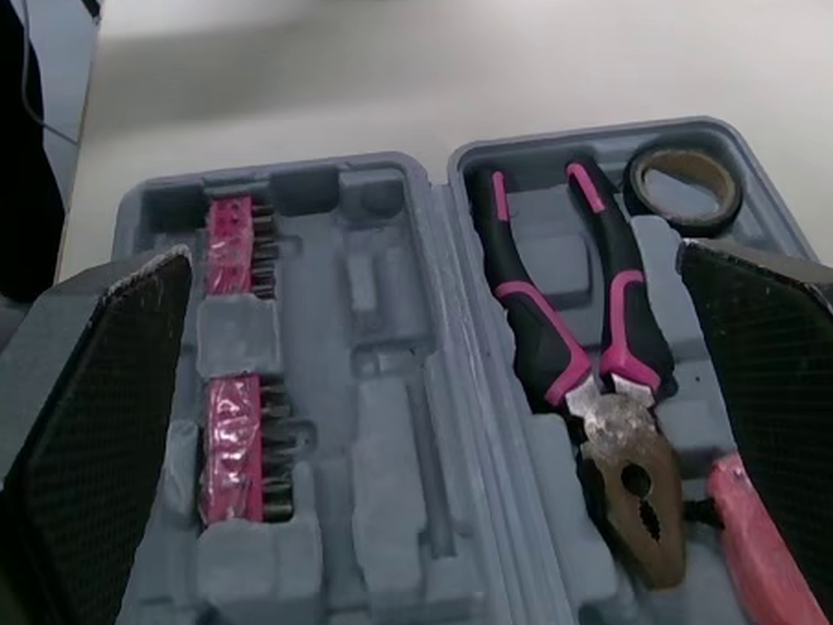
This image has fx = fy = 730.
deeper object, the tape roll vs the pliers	The tape roll
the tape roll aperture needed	4.4 cm
